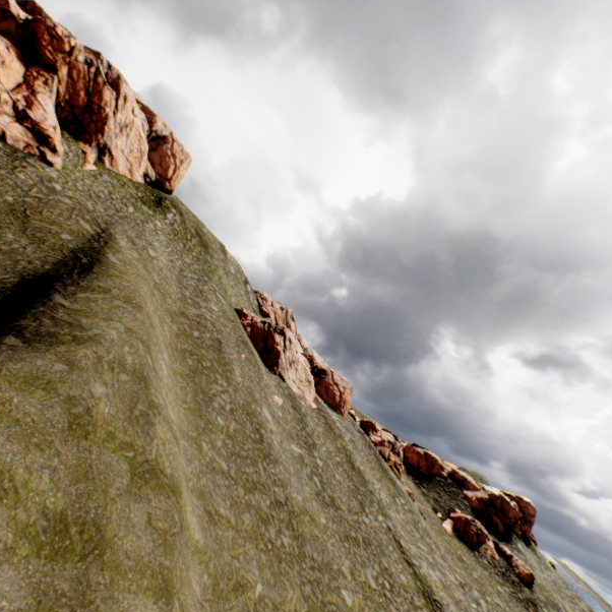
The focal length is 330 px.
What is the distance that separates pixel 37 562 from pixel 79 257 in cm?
1982

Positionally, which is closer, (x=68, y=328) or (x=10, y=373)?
(x=10, y=373)

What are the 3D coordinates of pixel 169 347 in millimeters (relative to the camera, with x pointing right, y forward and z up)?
(-11051, 25897, -3290)

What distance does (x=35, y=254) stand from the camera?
20.8 m

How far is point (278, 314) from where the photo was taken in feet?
238

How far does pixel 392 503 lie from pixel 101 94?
61.0 metres

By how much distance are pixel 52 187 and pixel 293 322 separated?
176 ft

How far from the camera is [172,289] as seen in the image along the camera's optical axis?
3532 cm

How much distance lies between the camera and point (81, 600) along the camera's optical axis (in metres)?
8.98

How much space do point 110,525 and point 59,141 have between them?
37.8 m

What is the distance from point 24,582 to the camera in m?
8.29

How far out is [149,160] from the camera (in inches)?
1981

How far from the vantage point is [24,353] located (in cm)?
1226

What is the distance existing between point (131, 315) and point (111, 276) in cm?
521

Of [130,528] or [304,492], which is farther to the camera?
[304,492]

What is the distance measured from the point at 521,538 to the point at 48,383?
260 ft

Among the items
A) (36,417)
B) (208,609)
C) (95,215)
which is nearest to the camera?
(36,417)

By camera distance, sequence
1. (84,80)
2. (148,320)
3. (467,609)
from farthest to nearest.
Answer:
(84,80), (467,609), (148,320)

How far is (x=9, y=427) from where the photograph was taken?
9763mm

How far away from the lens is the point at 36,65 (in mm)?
33345

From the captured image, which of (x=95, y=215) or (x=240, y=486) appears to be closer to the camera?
(x=240, y=486)

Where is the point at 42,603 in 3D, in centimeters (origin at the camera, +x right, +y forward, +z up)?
(-687, 840, -771)

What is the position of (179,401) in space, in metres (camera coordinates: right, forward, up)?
(-8.88, 22.55, -6.60)
